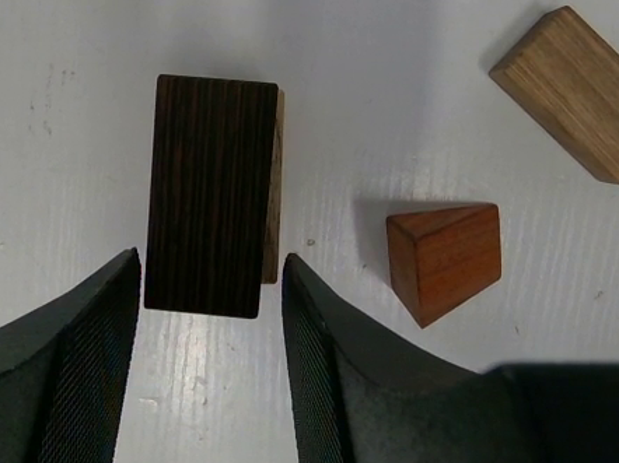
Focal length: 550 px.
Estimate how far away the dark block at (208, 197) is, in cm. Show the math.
Real size ≈ 5.8 cm
Edge pixels: (199, 312), (218, 80)
Size in the image = sqrt((218 - 199)^2 + (312 - 80)^2) = 233 px
Distance = focal length * real size / size in the image = 550 * 5.8 / 233 = 13.7 cm
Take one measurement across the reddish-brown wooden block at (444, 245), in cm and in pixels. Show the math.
Real size ≈ 3.6 cm
Edge pixels: (441, 210), (451, 310)
Size in the image = sqrt((451 - 441)^2 + (310 - 210)^2) = 100 px
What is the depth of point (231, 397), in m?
0.222
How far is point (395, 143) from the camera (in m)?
0.204
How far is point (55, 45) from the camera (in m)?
0.207
